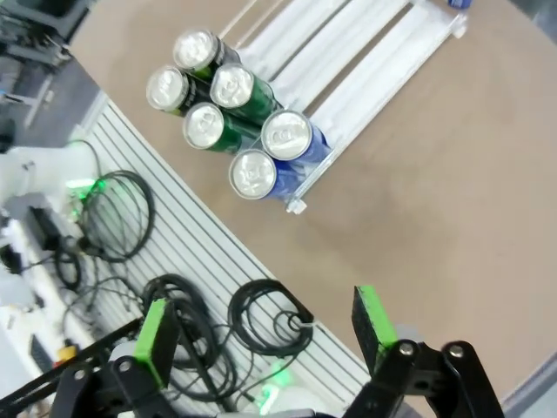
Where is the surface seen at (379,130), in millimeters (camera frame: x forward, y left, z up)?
(408, -138, 118)

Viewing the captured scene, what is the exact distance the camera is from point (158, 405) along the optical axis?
0.242ft

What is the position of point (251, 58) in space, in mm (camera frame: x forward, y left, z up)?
(445, 43, 242)

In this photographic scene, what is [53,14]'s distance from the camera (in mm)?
1525

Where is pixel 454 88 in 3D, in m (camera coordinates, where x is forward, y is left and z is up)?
(0.370, -0.245, 0.179)

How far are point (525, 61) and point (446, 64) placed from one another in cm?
13.9

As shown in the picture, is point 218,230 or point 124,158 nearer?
point 218,230

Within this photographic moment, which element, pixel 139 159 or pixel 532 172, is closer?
pixel 532 172

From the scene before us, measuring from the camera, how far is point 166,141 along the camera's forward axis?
509mm

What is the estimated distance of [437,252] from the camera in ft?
1.31

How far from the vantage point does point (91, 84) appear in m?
1.68

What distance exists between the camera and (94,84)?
1674mm

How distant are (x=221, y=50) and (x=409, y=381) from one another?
363 millimetres

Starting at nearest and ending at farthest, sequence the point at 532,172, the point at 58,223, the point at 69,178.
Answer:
the point at 532,172 < the point at 69,178 < the point at 58,223

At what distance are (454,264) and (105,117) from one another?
0.84m

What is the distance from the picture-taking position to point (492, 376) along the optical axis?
383 mm

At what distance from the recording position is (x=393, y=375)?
0.266 feet

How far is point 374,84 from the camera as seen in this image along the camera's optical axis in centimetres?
39.9

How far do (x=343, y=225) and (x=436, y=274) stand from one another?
152 mm

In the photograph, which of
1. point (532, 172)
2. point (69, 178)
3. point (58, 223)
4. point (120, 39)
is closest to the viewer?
point (532, 172)

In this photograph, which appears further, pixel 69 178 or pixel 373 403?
pixel 69 178

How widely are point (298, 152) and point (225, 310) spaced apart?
0.47m

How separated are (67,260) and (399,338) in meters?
0.99
